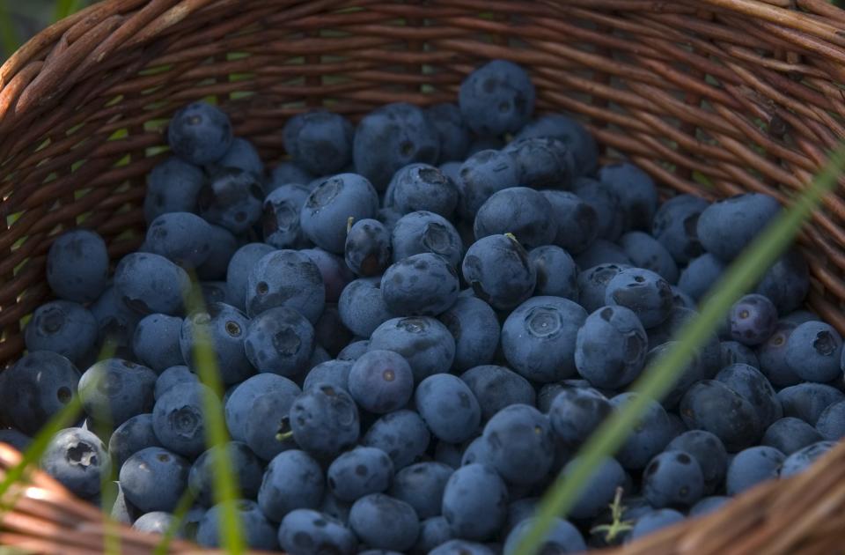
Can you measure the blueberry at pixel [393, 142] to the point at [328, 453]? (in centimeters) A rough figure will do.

7cm

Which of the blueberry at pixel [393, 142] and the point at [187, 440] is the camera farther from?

the blueberry at pixel [393, 142]

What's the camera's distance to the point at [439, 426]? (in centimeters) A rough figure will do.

22cm

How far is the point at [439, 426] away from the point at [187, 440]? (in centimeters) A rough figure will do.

4cm

